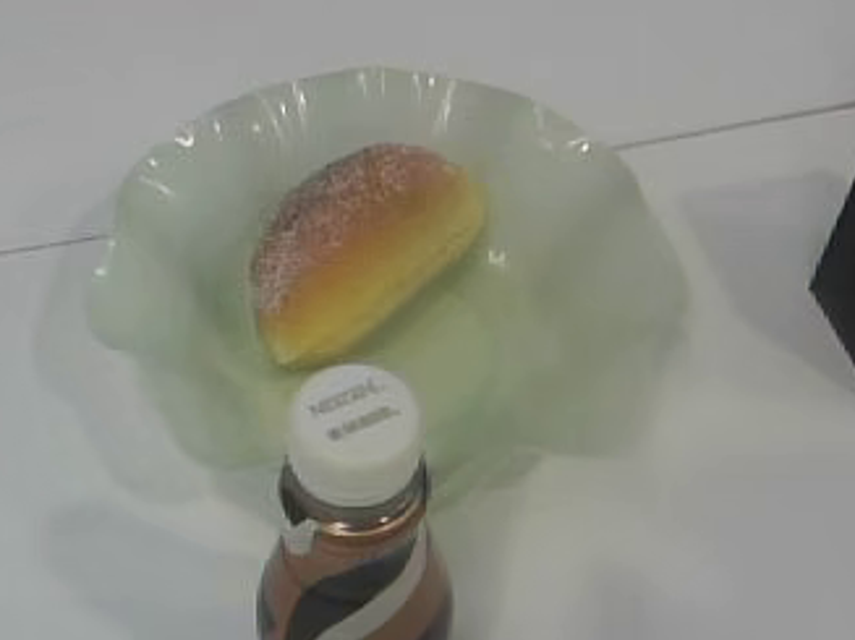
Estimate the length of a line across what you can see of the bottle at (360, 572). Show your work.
Physical span: about 5.0 cm
Edge pixels: (265, 572), (448, 572)
Apparent span = 448 - 265 = 183 px
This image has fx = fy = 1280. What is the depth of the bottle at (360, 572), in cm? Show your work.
Depth = focal length * physical span / apparent span = 1280 * 5.0 / 183 = 35.0 cm
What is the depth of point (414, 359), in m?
0.516
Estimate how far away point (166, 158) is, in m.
0.506
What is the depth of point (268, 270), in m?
0.482
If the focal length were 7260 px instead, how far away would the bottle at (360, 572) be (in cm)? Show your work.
Depth = focal length * physical span / apparent span = 7260 * 5.0 / 183 = 198.4 cm
